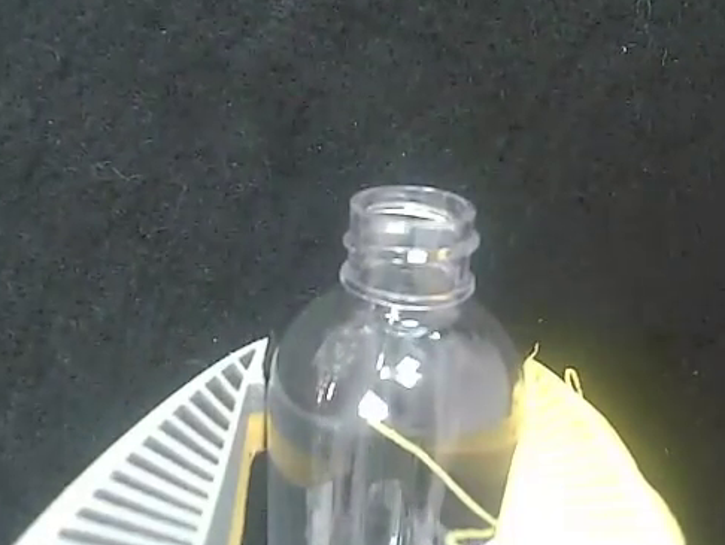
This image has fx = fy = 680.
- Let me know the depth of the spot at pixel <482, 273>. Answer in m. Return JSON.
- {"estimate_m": 0.188}
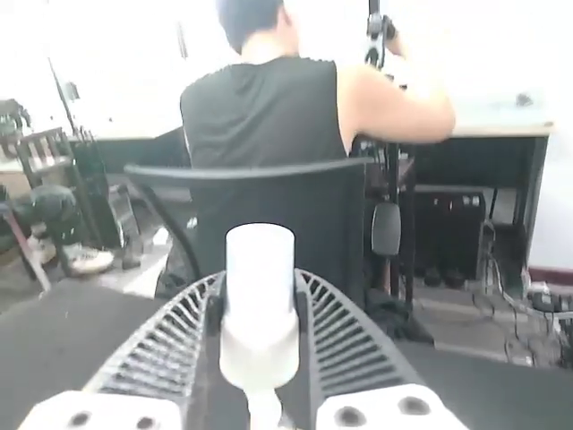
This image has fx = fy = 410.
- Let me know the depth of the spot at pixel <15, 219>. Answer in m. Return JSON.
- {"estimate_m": 1.706}
